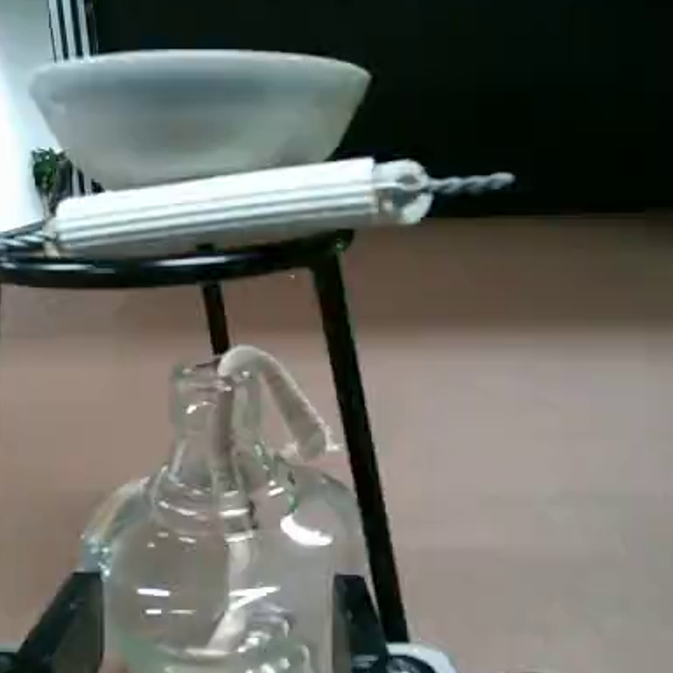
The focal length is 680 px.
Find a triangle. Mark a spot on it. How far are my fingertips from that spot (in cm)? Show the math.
Where the fingertips would meet: at (219, 601), depth ~ 15.6 cm
Triangle: at (233, 207), depth ~ 11.5 cm
Ahead = object depth - fingertip depth = 11.5 - 15.6 = -4.1 cm
Right of the fingertips ~ 0.5 cm
Down from the fingertips ~ -8.0 cm
Straight-line distance = sqrt(ahead**2 + right**2 + down**2) = sqrt((-4.1)**2 + 0.5**2 + (-8.0)**2) = 9.0 cm
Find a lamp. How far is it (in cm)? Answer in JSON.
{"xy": [216, 593], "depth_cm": 17.0}
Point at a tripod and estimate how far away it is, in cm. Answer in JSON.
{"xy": [163, 267], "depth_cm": 11.5}
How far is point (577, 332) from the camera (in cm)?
51.0
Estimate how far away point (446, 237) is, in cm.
101.2
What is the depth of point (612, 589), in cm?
22.4
